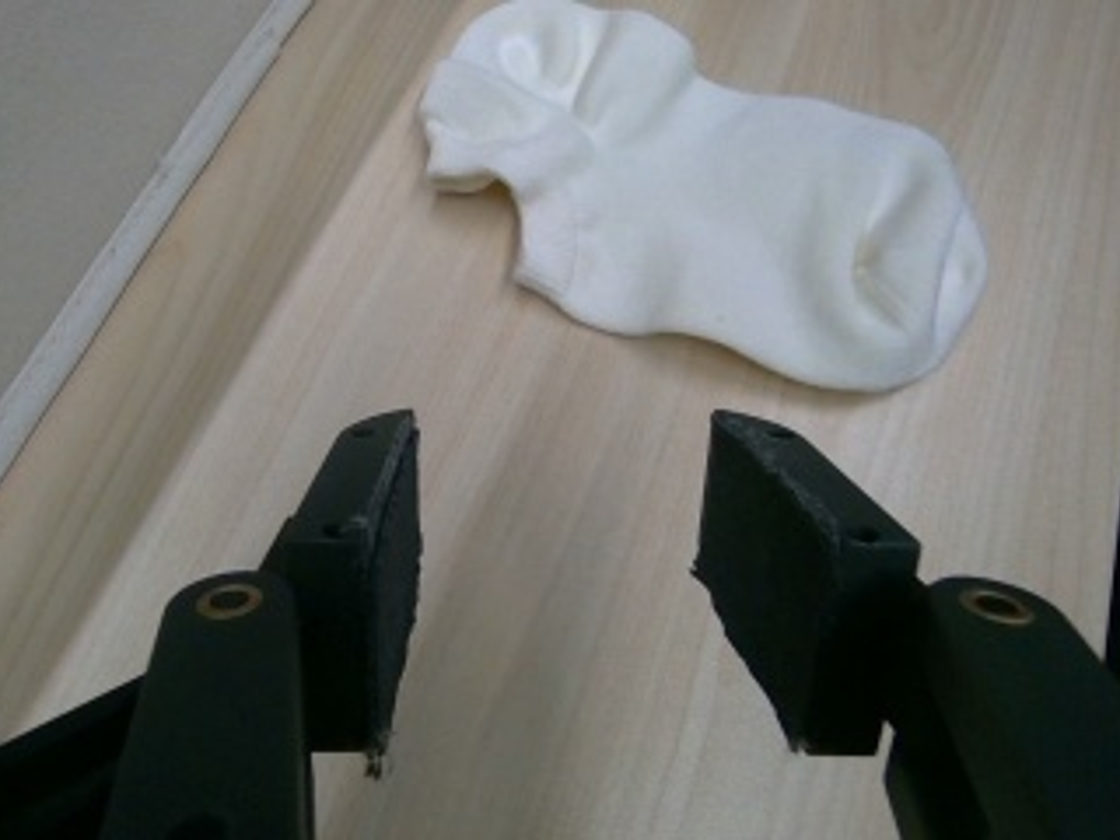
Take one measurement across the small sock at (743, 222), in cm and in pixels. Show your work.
Physical size ~ 14.9 cm
Edges: (427, 88), (968, 318)
Apparent size = sqrt((968 - 427)**2 + (318 - 88)**2) = 588 px
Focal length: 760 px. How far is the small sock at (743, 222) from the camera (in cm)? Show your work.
Distance = focal length * physical size / apparent size = 760 * 14.9 / 588 = 19.3 cm
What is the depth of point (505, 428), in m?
0.180
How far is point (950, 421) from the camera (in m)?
0.183
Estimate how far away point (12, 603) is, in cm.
16.3
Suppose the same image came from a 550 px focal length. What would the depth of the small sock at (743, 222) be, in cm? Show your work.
Distance = focal length * physical size / apparent size = 550 * 14.9 / 588 = 13.9 cm
